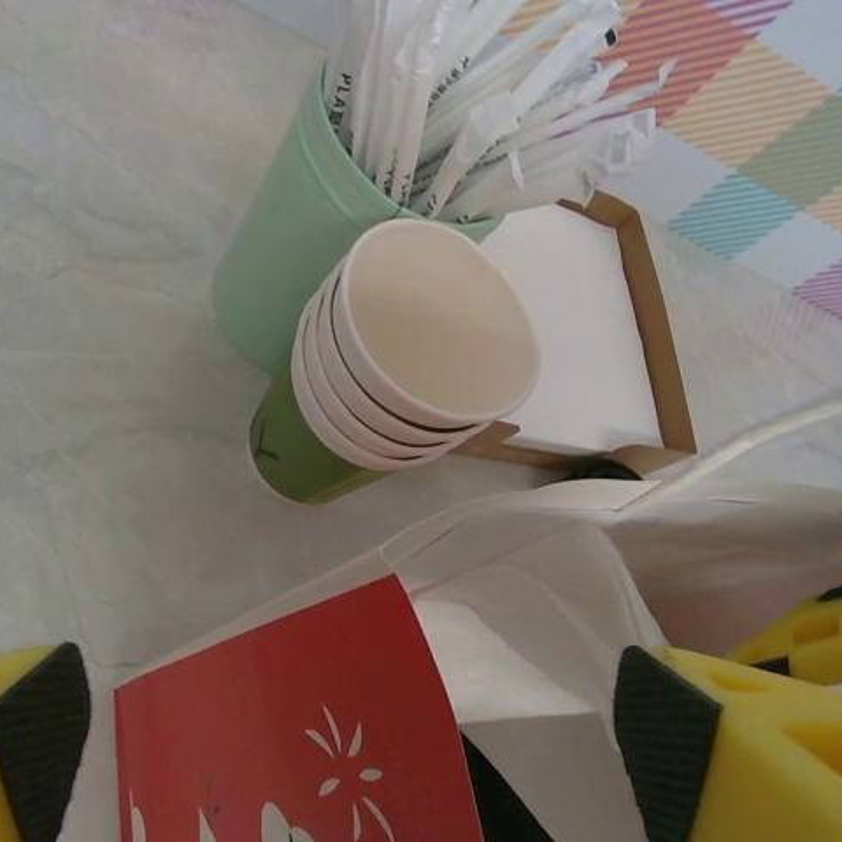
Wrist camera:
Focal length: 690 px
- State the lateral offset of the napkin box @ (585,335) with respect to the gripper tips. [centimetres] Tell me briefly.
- Laterally, the napkin box @ (585,335) lies away from the gripper tips by 16.7 cm right.
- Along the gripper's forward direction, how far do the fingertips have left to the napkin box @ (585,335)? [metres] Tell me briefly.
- Looking down the gripper's axis, the fingertips are behind the napkin box @ (585,335) by 0.390 m.
